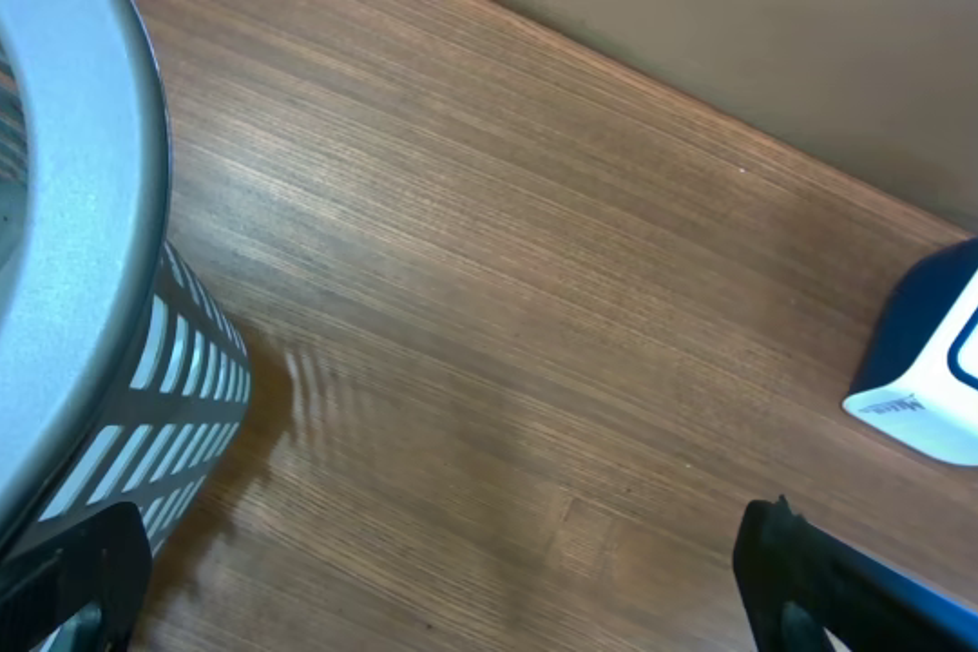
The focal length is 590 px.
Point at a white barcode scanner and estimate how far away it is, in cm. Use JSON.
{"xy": [937, 390], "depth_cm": 32.1}
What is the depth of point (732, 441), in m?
0.369
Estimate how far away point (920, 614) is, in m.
0.061
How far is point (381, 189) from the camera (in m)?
0.387
